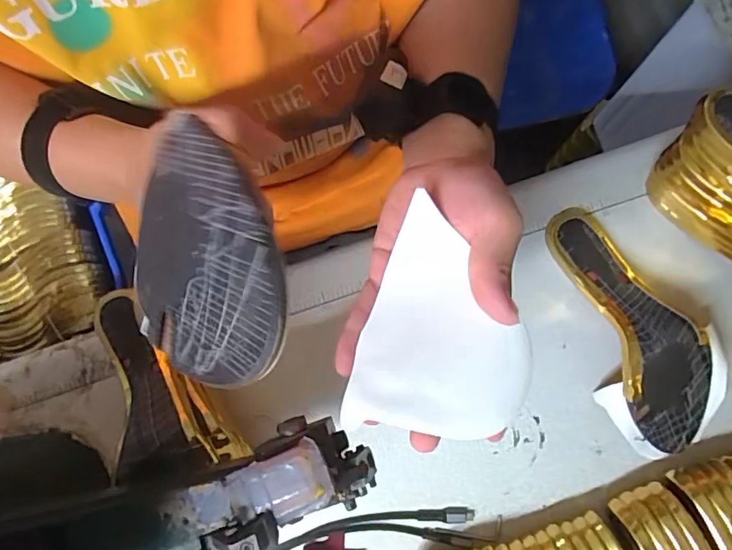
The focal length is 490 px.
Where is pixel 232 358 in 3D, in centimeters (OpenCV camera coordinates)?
(-4.0, 2.5, 14.7)

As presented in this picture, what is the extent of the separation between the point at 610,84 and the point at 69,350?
123.2 centimetres

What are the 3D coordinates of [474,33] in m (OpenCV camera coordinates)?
(0.080, -0.179, 0.364)

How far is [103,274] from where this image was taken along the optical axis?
808mm

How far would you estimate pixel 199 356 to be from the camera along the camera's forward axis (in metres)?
0.16

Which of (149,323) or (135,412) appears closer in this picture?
(149,323)

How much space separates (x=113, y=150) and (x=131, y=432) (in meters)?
0.21

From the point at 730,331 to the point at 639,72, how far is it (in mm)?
502

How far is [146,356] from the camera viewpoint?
1.370 ft

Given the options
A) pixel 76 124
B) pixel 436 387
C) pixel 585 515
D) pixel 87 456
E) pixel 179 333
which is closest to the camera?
pixel 179 333

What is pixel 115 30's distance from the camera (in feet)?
1.03

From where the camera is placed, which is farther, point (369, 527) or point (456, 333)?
point (369, 527)

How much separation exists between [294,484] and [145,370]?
7.71 inches

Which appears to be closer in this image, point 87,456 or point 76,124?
point 76,124

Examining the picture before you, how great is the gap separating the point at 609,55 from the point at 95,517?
1.33 meters

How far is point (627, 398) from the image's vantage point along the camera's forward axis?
42.9cm

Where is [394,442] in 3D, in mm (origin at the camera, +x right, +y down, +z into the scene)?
(27, 157, 463)

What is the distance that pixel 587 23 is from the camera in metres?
1.21

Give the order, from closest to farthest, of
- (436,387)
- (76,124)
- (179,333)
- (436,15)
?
(179,333)
(436,387)
(76,124)
(436,15)

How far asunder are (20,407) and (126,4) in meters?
0.40

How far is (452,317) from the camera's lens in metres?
0.28

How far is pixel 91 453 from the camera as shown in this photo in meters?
0.47

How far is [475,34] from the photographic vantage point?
36.4cm
